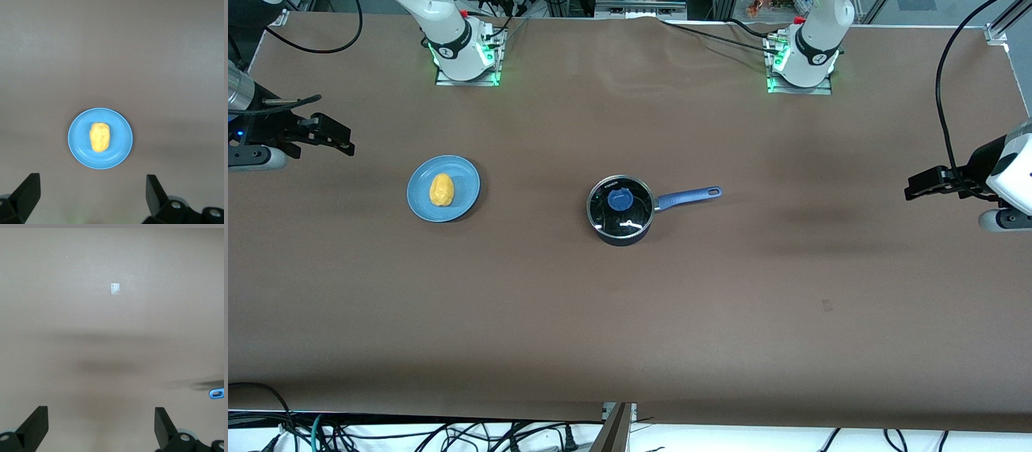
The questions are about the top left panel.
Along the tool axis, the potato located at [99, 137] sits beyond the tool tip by 14in.
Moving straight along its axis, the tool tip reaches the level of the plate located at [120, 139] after 16in.
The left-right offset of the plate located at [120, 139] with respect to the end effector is 2in to the right.
